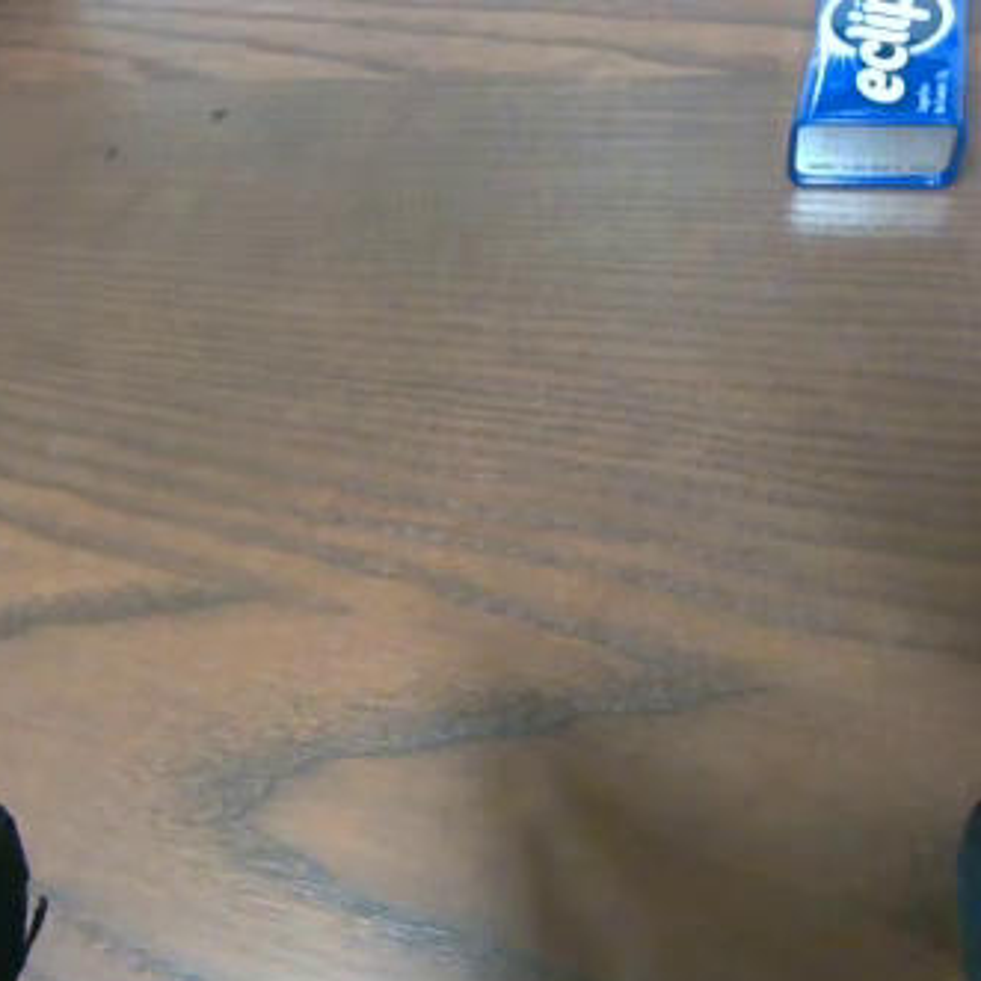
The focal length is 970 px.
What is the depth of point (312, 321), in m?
0.257
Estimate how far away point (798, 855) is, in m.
0.169
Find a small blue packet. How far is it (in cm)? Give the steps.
Position in the image: (881, 99)
Edges: (805, 91), (965, 95)
Size in pixels = √((965 - 805)² + (95 - 91)²) = 160 px
Real size ≈ 3.6 cm
Depth = focal length × real size / size in pixels = 970 × 3.6 / 160 = 21.8 cm
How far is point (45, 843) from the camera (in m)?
0.201
